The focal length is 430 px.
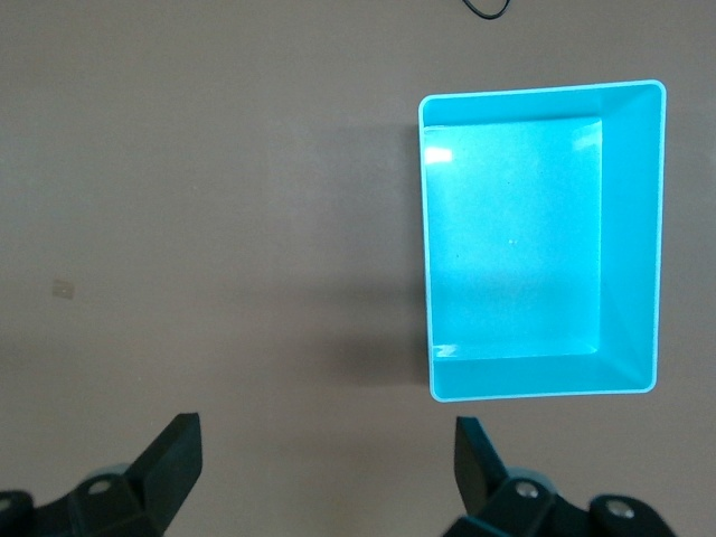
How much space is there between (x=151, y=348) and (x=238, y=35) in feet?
1.365

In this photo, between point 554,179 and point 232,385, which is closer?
point 554,179

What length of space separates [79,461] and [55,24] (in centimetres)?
57.7

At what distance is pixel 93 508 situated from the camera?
98mm

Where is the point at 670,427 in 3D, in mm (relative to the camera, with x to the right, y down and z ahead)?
(407, 207, 562)

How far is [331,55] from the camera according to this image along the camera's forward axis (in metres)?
0.521

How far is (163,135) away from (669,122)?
2.032 feet

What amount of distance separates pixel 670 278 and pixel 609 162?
169mm

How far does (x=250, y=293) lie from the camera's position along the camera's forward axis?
0.562 m

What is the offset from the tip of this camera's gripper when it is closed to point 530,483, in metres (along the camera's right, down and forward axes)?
(0.053, -0.007, -0.058)

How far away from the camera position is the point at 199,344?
0.573 m

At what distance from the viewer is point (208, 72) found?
20.84 inches

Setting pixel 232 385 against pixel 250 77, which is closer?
pixel 250 77

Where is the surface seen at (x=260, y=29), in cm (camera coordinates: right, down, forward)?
(-12.2, -29.2, 52.1)

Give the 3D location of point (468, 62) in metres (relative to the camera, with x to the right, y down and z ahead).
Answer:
(0.129, -0.250, 0.516)

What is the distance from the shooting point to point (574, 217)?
533 mm

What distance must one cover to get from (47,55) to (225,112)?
0.765 ft

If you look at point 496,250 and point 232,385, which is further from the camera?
point 232,385

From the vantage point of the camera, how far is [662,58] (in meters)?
0.507

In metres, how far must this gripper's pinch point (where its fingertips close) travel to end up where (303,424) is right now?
0.449

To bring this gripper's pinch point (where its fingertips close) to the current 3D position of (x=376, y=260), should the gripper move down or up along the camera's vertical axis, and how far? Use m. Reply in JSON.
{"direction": "up", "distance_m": 0.073}

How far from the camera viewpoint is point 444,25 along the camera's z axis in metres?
0.512

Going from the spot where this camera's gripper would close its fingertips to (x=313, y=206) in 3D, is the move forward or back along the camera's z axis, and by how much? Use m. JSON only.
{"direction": "forward", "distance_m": 0.381}

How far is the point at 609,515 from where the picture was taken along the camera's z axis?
0.094 meters

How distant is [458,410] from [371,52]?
1.527 feet
